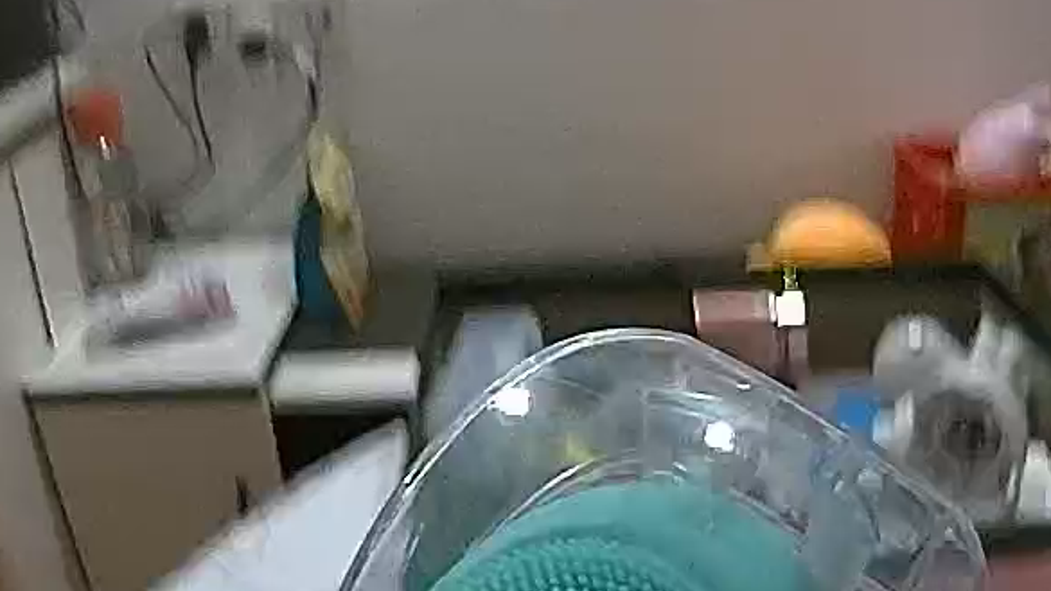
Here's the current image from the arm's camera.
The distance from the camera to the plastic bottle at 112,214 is 1.299 metres.
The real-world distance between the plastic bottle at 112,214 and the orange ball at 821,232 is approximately 0.886 metres.
